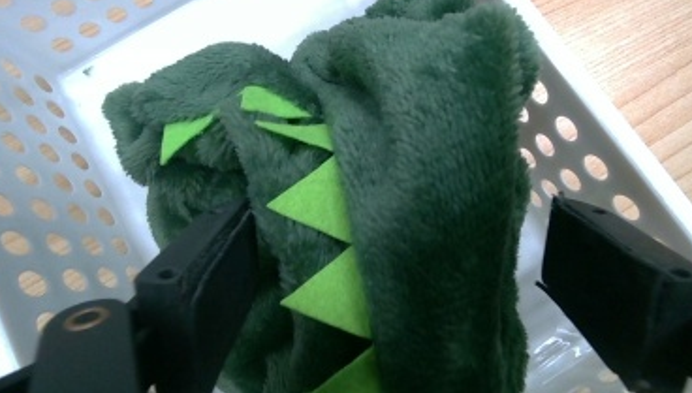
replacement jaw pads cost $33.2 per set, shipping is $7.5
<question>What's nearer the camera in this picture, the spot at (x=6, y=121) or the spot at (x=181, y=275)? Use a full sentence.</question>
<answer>Between the spot at (x=6, y=121) and the spot at (x=181, y=275), the one closer to the camera is the spot at (x=181, y=275).</answer>
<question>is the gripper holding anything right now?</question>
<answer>No, the jaws are open and nothing is gripped between them.</answer>
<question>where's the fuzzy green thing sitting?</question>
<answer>It's inside the white plastic basket.</answer>
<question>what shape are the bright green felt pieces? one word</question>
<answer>Triangular</answer>
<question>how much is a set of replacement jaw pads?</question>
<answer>$33.2 per set</answer>
